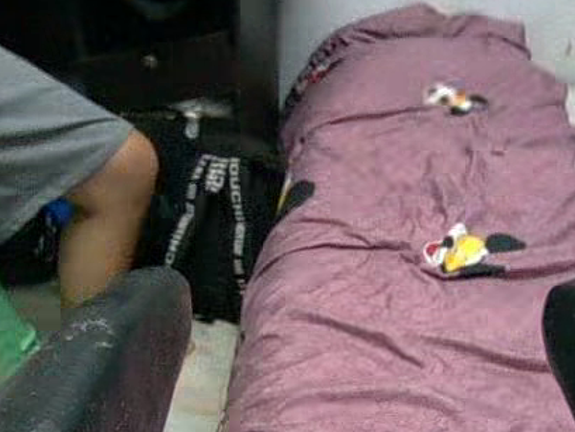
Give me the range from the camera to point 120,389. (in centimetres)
7.1 cm
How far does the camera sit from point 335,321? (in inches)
23.0 in
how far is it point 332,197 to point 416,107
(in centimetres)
33.4 cm
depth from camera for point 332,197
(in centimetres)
80.8 cm
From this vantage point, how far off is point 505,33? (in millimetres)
1224 mm
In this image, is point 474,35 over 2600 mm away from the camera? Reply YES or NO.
NO
